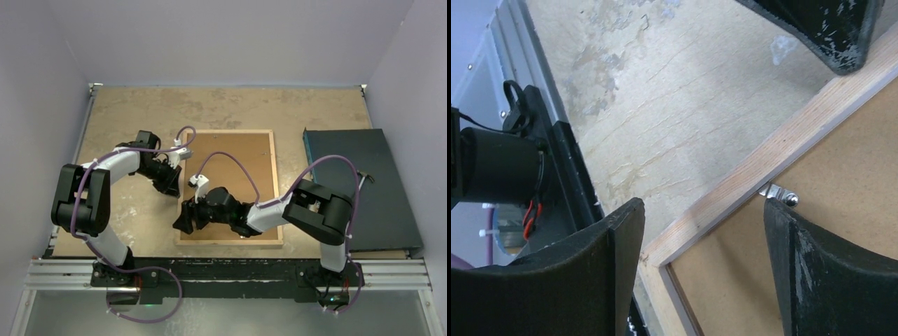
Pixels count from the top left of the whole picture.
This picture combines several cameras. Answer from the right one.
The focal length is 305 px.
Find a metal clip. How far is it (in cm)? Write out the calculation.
Position in the image: (779, 194)
Edges: (761, 187), (798, 202)
Size in pixels = √((798 - 761)² + (202 - 187)²) = 40 px
Physical size ≈ 2.0 cm
Depth = focal length · physical size / size in pixels = 305 · 2.0 / 40 = 15.2 cm
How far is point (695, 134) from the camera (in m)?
0.20
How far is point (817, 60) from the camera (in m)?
0.16
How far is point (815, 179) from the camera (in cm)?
14.3
